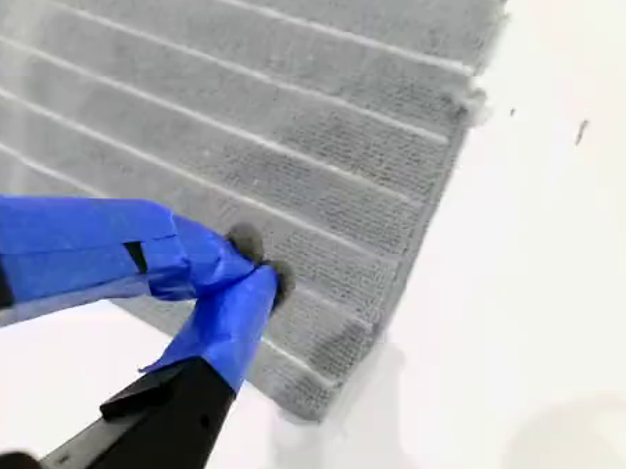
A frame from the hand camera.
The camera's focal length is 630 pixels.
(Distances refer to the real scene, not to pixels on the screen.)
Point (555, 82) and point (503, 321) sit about eight centimetres from each other.
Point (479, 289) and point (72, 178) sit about eighteen centimetres from each other.
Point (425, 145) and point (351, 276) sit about five centimetres from each other.
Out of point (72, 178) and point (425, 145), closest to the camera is point (425, 145).
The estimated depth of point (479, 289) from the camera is twenty-one centimetres.
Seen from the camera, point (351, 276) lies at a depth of twenty-three centimetres.
